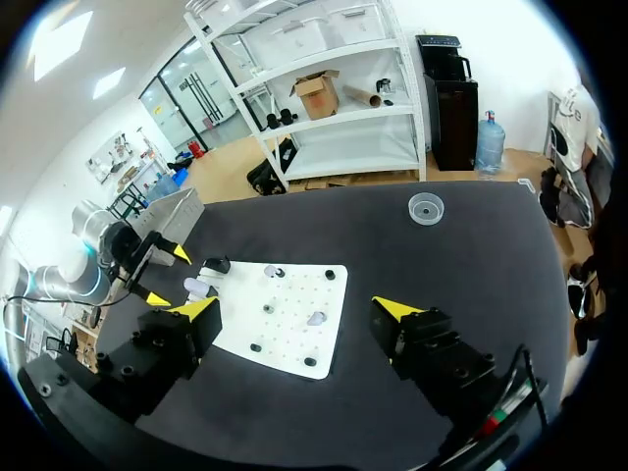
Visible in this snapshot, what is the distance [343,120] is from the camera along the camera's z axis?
3.751ft

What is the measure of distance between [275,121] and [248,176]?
2.710 feet

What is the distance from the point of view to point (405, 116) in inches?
55.07

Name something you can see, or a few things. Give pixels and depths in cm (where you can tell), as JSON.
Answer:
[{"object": "board", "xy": [286, 314], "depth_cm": 27.3}, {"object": "small clear round dish", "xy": [424, 206]}]

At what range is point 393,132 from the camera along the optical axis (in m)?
1.565

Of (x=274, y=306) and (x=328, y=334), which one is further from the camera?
(x=274, y=306)

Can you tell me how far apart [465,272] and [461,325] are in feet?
0.243

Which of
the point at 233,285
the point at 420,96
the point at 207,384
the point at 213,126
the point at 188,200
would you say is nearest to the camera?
the point at 207,384

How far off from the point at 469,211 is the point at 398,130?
162.7cm

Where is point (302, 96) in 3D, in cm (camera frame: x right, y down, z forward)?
(0.5, -80.6, 107.9)

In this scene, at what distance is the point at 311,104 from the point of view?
111.5 centimetres

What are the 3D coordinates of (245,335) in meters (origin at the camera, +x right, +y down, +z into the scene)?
(-0.082, 0.156, 0.270)

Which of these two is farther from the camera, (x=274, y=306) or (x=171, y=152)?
(x=171, y=152)

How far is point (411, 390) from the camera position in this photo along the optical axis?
15.2 centimetres

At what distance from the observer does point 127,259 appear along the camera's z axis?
278 mm

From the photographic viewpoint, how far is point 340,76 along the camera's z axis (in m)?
1.251

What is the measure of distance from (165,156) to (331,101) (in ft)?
13.981

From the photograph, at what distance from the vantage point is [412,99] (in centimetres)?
88.0
